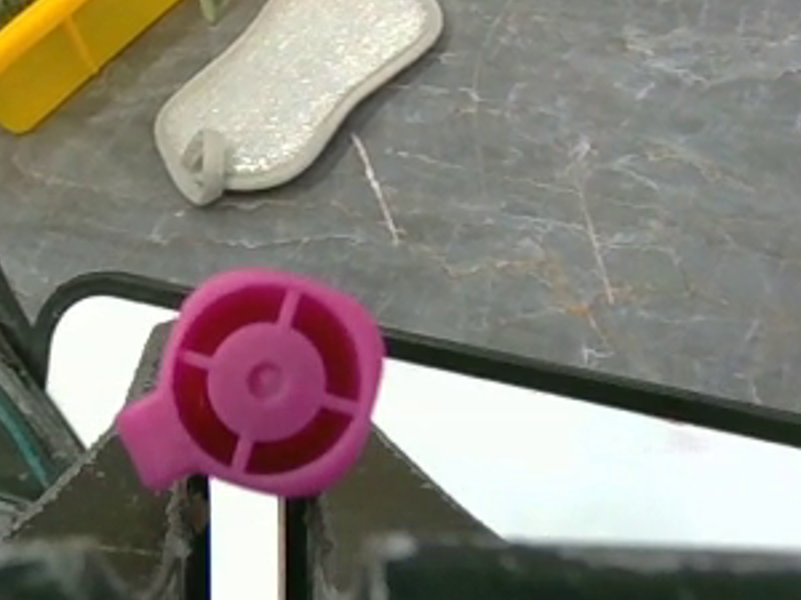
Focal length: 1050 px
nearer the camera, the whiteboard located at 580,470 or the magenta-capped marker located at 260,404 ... magenta-capped marker
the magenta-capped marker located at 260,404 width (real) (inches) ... 0.7
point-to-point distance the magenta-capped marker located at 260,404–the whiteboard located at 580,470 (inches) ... 5.6
